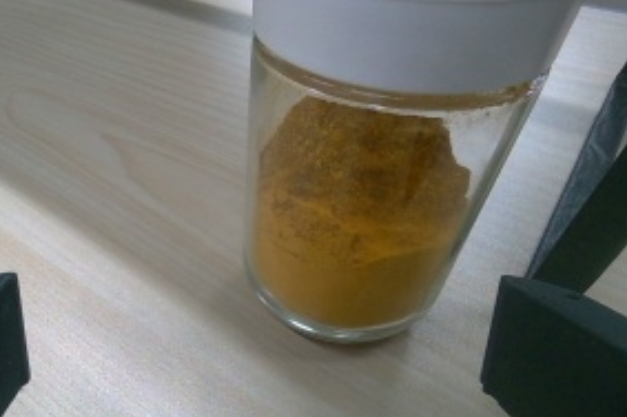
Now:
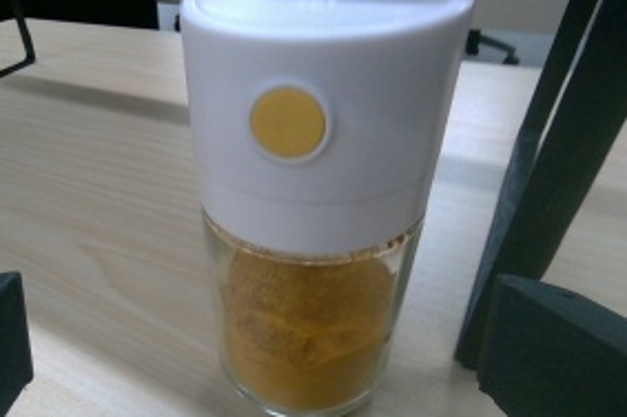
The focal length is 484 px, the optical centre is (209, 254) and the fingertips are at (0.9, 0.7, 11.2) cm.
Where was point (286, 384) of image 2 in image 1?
[322, 287]
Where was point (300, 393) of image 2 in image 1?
[335, 300]
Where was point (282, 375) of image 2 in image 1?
[319, 274]
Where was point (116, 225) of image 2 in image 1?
[142, 118]
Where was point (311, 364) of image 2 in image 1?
[357, 262]
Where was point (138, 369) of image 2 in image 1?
[147, 263]
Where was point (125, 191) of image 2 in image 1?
[155, 87]
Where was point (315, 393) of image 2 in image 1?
[354, 303]
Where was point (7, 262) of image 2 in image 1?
[20, 141]
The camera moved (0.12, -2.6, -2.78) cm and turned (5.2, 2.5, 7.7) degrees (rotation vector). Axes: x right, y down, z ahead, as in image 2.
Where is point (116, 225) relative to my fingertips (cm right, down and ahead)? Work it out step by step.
Same point in image 1: (142, 118)
Lens distortion: small
With the camera's turn undone = (142, 118) rotated by (-5.2, -2.5, -7.7) degrees = (107, 175)
Shift in y = 175 - 225 = -50 px
Pixels from centre = 175 - 254 = -79 px
Depth = (focal length * move down - pixels from centre * move ahead) / shift = (484 * (-2.6) - (-79) * (-2.78)) / (-50) = (-1258.4 - 219.62) / (-50) = -1478.02 / (-50) = 29.6 cm
Right of the camera = (x - centre x) * depth / focal length = (116 - 209) * 29.6 / 484 = -5.7 cm
Down from the camera = (y - centre y) * depth / focal length = (225 - 254) * 29.6 / 484 = -1.8 cm
Offset = (right, down, depth) - fingertips = (-5.7, -1.8, 29.6) - (0.9, 0.7, 11.2) = (-6.6, -2.5, 18.4) cm
Would closing now pinch that exact spot? no
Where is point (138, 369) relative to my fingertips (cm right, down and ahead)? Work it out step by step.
Same point in image 1: (147, 263)
Lens distortion: small
With the camera's turn undone = (147, 263) rotated by (-5.2, -2.5, -7.7) degrees = (130, 317)
Shift in y = 317 - 369 = -52 px
Pixels from centre = 317 - 254 = 63 px
Depth = (focal length * move down - pixels from centre * move ahead) / shift = (484 * (-2.6) - 63 * (-2.78)) / (-52) = (-1258.4 - (-175.14)) / (-52) = -1083.26 / (-52) = 20.8 cm
Right of the camera = (x - centre x) * depth / focal length = (138 - 209) * 20.8 / 484 = -3.1 cm
Down from the camera = (y - centre y) * depth / focal length = (369 - 254) * 20.8 / 484 = 4.9 cm
Offset = (right, down, depth) - fingertips = (-3.1, 4.9, 20.8) - (0.9, 0.7, 11.2) = (-4.0, 4.2, 9.6) cm
Would closing now pinch that exact spot? no
